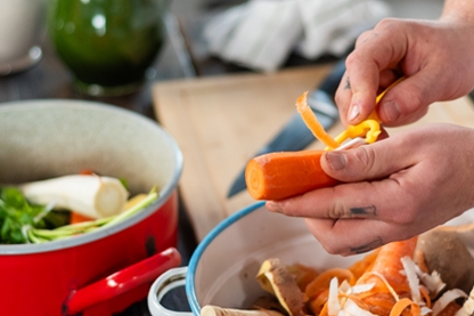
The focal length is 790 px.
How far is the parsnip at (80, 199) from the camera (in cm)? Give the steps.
Edge pixels: (24, 195), (128, 195)
Actual span ≈ 14.0 cm
Apparent span = 128 - 24 = 104 px
Depth = focal length * actual span / apparent span = 790 * 14.0 / 104 = 106.3 cm
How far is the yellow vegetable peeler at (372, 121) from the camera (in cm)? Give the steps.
Edge pixels: (405, 77), (334, 149)
Actual span ≈ 11.6 cm
Apparent span = sqrt((405 - 334)^2 + (149 - 77)^2) = 101 px
Depth = focal length * actual span / apparent span = 790 * 11.6 / 101 = 90.7 cm
